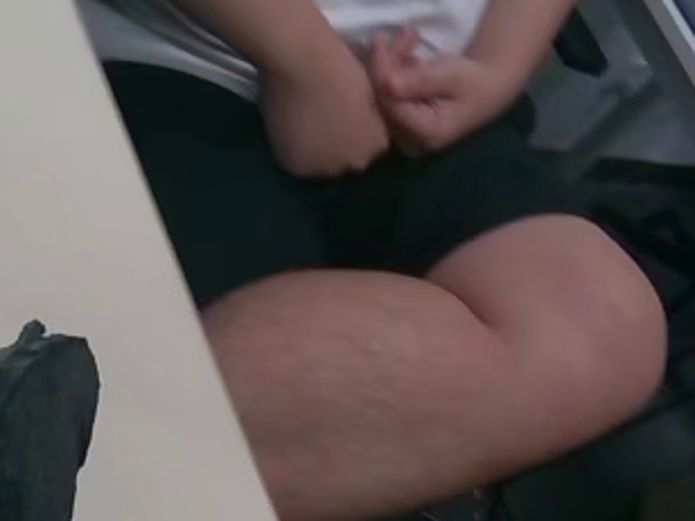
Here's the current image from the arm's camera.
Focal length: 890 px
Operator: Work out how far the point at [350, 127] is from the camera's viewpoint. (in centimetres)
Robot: It's about 63.3 centimetres away.
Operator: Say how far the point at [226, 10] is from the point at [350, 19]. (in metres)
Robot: About 0.142 metres apart.
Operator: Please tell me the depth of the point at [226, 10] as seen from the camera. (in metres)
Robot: Depth: 0.579 metres.
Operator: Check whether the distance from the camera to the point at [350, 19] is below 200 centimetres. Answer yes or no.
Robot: yes
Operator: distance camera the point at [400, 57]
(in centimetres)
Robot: 68.4 centimetres from the camera.
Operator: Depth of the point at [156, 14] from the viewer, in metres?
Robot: I'd say 0.616 metres.
